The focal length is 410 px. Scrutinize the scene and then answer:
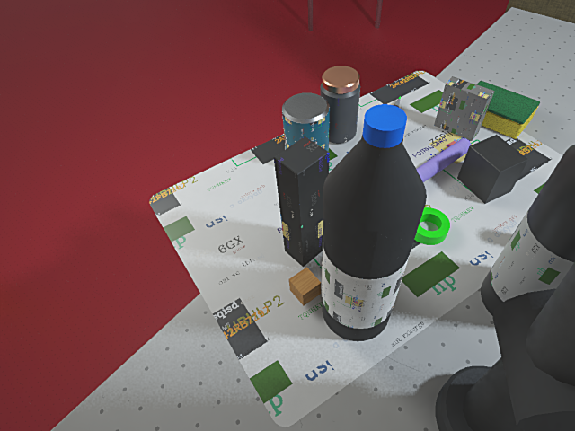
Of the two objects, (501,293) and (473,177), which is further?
(473,177)

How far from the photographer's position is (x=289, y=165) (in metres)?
0.440

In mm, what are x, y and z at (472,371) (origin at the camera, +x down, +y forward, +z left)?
(170, 445, -201)

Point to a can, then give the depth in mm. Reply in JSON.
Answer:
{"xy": [306, 119], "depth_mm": 612}

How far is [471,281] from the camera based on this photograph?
1.803ft

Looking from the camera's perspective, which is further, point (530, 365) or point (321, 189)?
point (321, 189)

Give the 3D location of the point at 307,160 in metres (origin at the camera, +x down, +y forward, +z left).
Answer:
(-0.060, 0.444, -0.022)

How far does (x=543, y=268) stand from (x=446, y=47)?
6.829ft

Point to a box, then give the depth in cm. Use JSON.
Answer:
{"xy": [463, 108], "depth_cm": 68.7}

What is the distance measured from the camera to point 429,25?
2.318 metres

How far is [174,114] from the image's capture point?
1.950 meters

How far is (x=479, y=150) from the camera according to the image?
603mm

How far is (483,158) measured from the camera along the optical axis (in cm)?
59.3

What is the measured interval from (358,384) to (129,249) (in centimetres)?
119.2

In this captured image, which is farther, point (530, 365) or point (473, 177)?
point (473, 177)

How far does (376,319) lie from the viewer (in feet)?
1.521

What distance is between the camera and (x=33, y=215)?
160.4 centimetres

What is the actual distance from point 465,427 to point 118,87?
7.205 ft

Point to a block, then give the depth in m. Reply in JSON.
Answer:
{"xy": [305, 285], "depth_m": 0.527}
